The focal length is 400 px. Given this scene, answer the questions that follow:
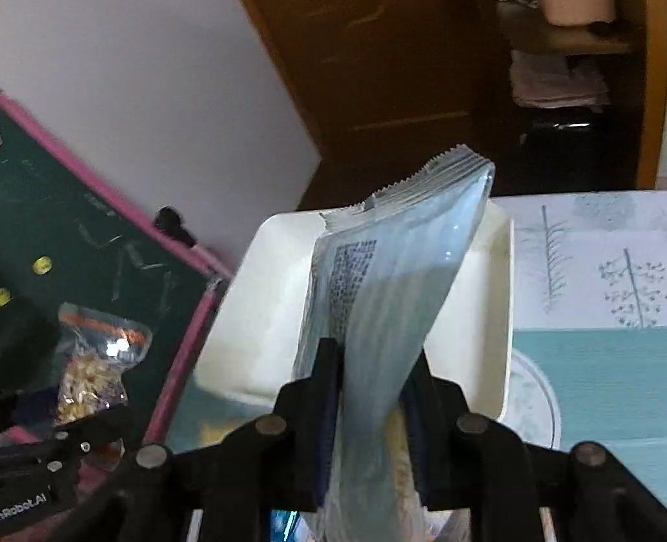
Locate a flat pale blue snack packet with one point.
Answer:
(387, 292)

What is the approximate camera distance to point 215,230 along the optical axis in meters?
1.265

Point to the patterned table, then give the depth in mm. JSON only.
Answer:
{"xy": [613, 356], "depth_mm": 308}

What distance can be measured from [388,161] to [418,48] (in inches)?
22.48

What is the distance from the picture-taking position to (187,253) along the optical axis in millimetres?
800

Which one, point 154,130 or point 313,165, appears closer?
point 154,130

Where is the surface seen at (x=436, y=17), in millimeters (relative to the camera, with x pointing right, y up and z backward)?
(347, 883, -1143)

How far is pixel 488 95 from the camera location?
1.327 meters

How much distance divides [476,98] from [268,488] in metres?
1.574

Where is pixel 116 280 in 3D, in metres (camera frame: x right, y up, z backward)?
(-0.419, -0.023, -0.681)

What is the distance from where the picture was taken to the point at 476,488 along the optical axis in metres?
0.063

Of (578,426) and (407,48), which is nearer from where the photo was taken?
(578,426)

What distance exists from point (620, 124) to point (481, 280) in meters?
0.759

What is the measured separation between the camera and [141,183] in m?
0.990

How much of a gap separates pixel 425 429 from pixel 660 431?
0.337m

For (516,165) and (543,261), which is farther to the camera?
(516,165)

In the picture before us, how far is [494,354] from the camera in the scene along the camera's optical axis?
1.109 ft

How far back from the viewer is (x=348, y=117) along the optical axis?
5.332 feet

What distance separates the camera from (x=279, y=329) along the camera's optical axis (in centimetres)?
50.0

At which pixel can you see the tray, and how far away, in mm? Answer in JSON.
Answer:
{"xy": [271, 292], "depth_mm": 512}
